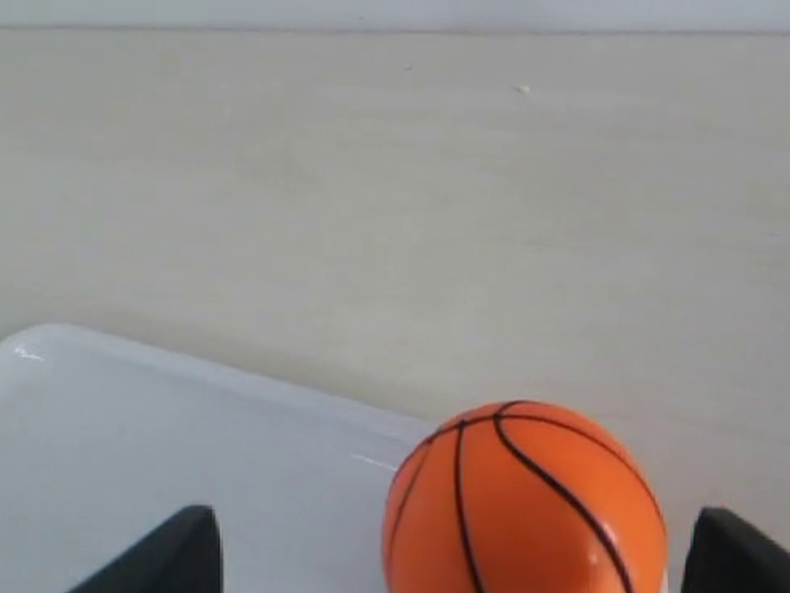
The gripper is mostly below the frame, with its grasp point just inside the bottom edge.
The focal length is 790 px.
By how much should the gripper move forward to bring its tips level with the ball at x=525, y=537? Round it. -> Roughly 1 centimeter ahead of the tips.
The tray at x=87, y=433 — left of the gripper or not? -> Yes.
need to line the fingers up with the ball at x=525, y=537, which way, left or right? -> I'd say right.
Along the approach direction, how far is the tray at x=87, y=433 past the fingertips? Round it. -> 14 centimeters more.
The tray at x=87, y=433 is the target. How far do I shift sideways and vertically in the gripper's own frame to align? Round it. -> You'd move 12 centimeters left and 5 centimeters down.
